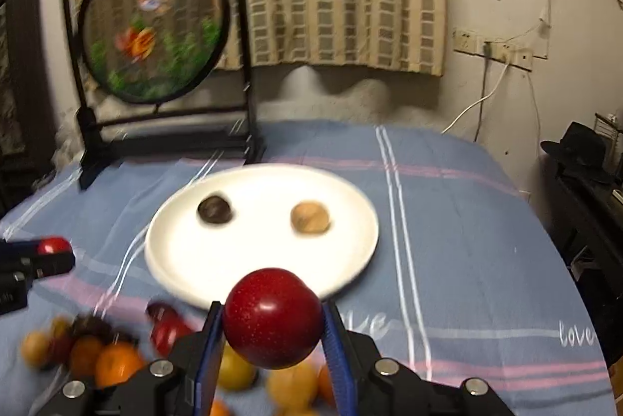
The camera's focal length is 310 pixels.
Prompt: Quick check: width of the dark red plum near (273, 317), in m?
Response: ~0.035 m

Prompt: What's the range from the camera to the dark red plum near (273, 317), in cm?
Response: ~10.0 cm

